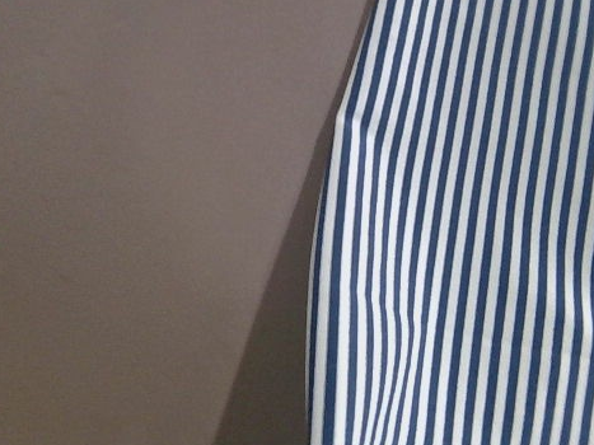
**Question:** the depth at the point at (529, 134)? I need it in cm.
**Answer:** 22.8 cm

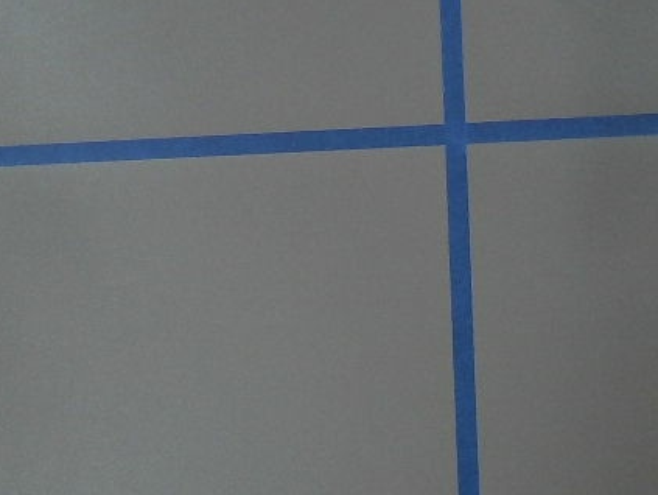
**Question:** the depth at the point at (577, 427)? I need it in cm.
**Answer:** 33.2 cm

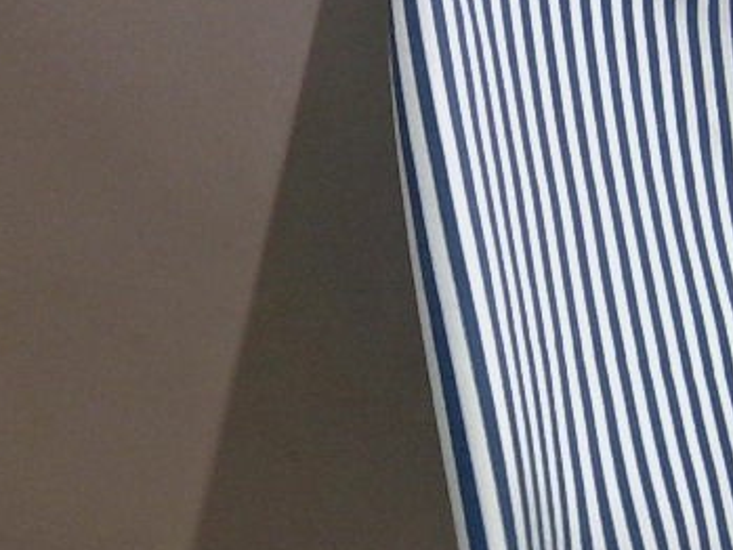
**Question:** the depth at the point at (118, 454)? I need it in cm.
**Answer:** 26.2 cm

